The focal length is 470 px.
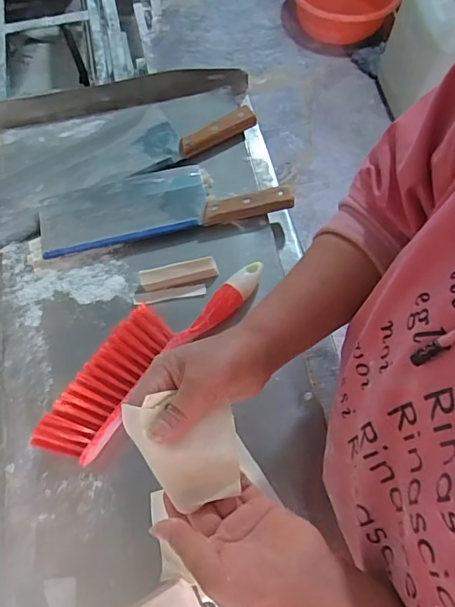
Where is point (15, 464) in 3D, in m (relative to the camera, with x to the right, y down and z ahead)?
(-0.230, 0.174, 0.513)

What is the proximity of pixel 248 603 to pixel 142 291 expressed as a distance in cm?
37.9

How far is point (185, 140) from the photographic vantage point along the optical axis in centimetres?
67.5

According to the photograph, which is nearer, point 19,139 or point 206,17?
point 19,139

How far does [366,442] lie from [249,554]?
4.27 inches

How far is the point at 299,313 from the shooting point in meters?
0.39

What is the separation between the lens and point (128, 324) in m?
0.53

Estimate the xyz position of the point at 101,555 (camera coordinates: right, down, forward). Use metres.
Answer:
(-0.126, 0.251, 0.474)

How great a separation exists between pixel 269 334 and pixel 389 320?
98 mm

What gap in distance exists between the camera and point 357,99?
1.93m

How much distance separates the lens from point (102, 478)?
50.7 cm

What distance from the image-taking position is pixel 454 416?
24.7 centimetres

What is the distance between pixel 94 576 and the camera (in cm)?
46.6

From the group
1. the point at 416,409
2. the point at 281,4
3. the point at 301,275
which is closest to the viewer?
the point at 416,409

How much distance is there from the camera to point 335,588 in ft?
0.98

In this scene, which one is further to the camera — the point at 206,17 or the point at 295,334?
the point at 206,17

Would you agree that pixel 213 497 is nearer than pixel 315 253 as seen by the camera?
Yes

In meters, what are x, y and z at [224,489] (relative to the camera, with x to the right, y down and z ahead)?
(-0.002, 0.143, 0.365)

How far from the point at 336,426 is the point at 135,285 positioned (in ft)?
1.06

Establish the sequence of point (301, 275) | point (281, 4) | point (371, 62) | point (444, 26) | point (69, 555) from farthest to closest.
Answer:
point (281, 4), point (371, 62), point (444, 26), point (69, 555), point (301, 275)

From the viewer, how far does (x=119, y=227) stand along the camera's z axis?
0.62 meters

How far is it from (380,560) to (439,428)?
5.21 inches

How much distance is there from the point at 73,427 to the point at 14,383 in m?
0.11
